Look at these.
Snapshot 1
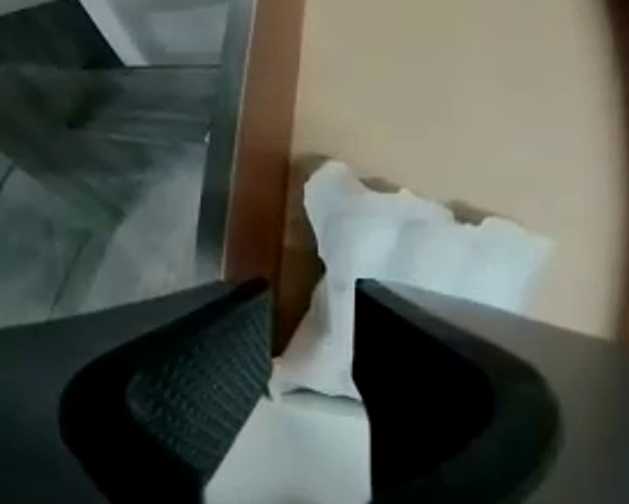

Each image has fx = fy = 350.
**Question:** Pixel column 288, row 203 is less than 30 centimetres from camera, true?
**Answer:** yes

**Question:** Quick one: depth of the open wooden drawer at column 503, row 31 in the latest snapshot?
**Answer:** ~12.5 centimetres

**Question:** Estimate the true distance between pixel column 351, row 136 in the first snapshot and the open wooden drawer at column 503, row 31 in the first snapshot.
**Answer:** ~8.8 centimetres

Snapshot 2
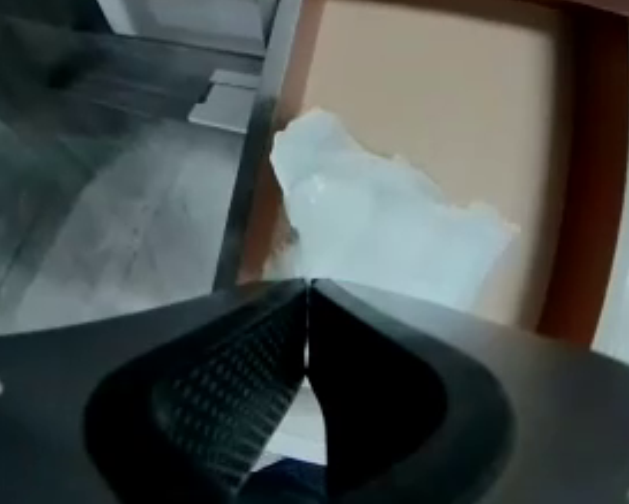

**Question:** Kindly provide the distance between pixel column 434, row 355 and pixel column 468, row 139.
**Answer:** ~15.4 centimetres

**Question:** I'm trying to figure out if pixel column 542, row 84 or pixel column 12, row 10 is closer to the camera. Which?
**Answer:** pixel column 542, row 84

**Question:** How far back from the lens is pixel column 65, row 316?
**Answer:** ~84.8 centimetres

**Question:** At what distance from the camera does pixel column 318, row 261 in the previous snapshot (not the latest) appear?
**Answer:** ~16.1 centimetres

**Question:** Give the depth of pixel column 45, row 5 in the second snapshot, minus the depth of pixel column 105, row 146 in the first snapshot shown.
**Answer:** -28.2 centimetres

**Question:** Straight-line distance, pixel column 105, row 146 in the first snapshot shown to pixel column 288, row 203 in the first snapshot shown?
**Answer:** ~80.4 centimetres

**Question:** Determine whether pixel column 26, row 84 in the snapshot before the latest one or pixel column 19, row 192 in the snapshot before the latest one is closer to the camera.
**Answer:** pixel column 26, row 84 in the snapshot before the latest one

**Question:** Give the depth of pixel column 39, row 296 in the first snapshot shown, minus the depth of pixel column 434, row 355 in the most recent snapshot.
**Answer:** 72.8 centimetres

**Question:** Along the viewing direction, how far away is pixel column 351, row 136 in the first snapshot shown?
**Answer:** ~14.8 centimetres

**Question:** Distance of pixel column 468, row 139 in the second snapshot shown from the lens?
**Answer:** ~18.7 centimetres

